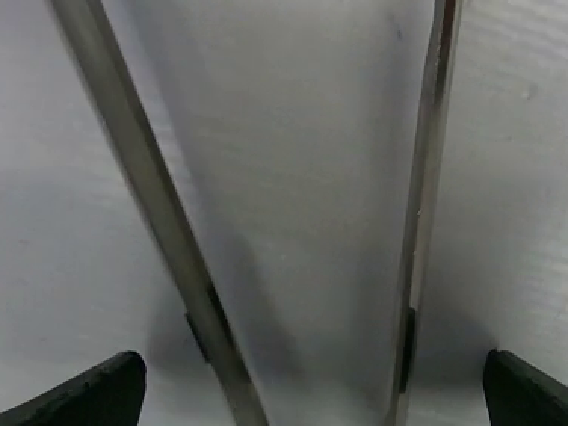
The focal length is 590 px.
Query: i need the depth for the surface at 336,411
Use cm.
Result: Roughly 15.3 cm.
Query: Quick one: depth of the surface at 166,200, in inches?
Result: It's 5.6 in away.
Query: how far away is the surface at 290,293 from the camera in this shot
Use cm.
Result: That's 14.5 cm.
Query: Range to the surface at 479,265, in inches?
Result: Maybe 5.3 in.
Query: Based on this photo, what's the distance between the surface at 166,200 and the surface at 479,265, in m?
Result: roughly 0.075 m
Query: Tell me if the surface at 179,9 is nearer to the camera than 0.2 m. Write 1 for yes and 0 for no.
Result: 1
